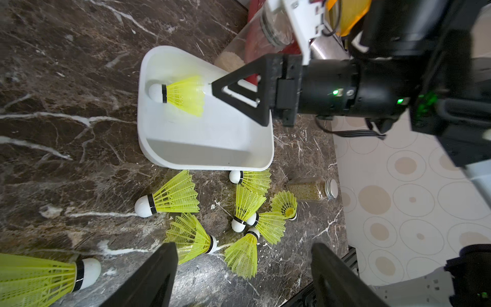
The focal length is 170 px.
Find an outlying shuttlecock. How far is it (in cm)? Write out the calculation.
Position in the image: (186, 232)
Opposite edges: (175, 218), (199, 254)
Apparent span = sqrt((199 - 175)^2 + (254 - 218)^2) = 43 px
Physical span ≈ 6.3 cm
Depth = focal length * physical span / apparent span = 170 * 6.3 / 43 = 24.9 cm
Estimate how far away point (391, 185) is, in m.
0.644
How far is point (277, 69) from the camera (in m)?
0.165
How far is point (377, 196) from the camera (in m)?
0.672
